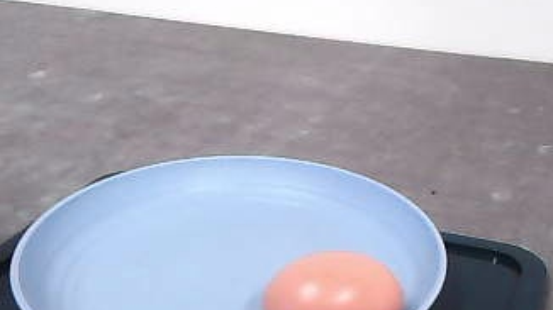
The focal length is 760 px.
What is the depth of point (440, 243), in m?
0.360
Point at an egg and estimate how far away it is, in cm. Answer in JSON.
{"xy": [331, 300], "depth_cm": 30.8}
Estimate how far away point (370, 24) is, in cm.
74.1
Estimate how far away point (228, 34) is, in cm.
76.7
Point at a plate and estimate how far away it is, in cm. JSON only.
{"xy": [143, 273], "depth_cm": 37.7}
